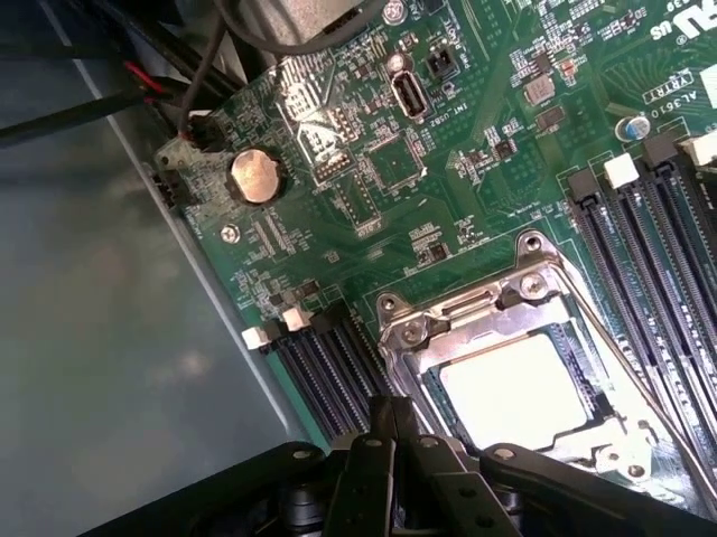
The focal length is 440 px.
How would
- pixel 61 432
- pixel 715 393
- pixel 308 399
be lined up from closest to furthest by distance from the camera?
pixel 61 432
pixel 715 393
pixel 308 399

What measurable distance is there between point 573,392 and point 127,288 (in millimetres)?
159

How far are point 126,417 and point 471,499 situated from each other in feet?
0.340

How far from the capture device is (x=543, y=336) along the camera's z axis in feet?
0.494

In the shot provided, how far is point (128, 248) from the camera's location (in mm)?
157

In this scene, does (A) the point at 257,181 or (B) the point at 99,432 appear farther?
(A) the point at 257,181

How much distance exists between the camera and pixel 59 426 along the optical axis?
0.114 meters

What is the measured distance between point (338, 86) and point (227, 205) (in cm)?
6.5

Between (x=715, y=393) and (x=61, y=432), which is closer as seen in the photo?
(x=61, y=432)

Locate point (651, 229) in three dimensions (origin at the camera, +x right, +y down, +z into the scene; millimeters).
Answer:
(91, -14, 135)

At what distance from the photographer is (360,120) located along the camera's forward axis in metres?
0.155

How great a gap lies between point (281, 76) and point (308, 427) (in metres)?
0.146

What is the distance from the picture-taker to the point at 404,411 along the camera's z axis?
131 millimetres

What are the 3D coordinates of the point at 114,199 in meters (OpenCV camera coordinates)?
(-0.089, -0.027, 0.161)

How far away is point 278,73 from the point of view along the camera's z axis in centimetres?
15.8

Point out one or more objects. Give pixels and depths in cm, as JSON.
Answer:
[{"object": "flat square silvery-topped cpu", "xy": [513, 391], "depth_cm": 15.9}, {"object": "metal-framed socket", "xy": [494, 324], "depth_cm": 15.4}]

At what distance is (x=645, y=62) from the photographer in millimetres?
128

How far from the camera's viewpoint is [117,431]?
127 mm
